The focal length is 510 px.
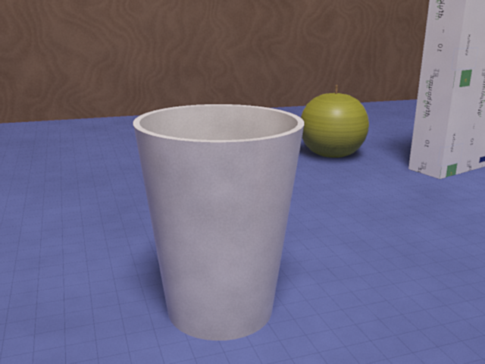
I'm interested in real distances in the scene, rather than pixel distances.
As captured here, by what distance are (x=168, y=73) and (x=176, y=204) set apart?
60.4 cm

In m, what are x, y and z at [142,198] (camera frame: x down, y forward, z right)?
(0.015, 0.472, -0.093)

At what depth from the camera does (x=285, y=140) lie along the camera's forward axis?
0.783 ft

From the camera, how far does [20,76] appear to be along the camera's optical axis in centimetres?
74.3

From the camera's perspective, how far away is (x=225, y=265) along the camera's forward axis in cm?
25.3

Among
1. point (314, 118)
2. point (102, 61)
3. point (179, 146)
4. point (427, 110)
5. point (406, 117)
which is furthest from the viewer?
point (406, 117)

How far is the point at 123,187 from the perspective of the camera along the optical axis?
49.9 centimetres

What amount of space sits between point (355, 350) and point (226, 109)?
0.153 m

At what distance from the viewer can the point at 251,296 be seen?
0.267m

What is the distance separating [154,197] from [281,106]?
26.25 inches

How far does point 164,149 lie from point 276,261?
0.293ft

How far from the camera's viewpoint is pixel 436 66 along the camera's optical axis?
511mm

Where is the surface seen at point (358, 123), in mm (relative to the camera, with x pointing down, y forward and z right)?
(-64, 565, 129)

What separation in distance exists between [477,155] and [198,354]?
16.71 inches

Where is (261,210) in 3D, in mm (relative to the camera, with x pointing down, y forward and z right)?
(14, 247, 9)

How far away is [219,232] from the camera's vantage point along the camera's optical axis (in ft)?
0.802

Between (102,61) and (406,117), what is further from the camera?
(406,117)

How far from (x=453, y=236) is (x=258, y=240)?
0.708ft

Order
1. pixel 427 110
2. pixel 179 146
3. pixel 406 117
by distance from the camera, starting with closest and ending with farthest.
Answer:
pixel 179 146 < pixel 427 110 < pixel 406 117

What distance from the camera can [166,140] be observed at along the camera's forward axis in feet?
0.755

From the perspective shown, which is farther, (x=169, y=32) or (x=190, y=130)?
(x=169, y=32)

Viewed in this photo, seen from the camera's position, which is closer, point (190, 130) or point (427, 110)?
point (190, 130)

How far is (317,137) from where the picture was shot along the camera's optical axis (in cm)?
57.2
